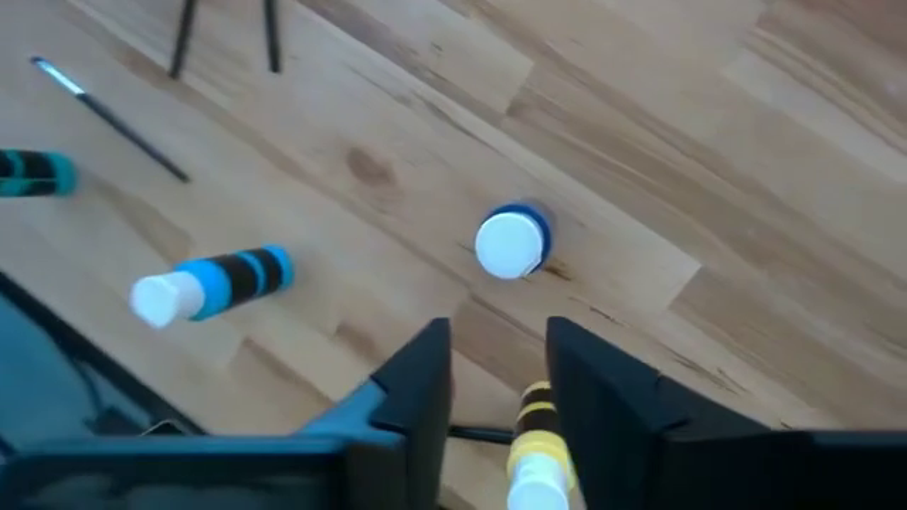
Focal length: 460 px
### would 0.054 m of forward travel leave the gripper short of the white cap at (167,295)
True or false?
True.

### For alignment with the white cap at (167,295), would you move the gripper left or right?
left

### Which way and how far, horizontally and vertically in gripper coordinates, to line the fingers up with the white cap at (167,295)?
0.160 m left; 0.044 m down.

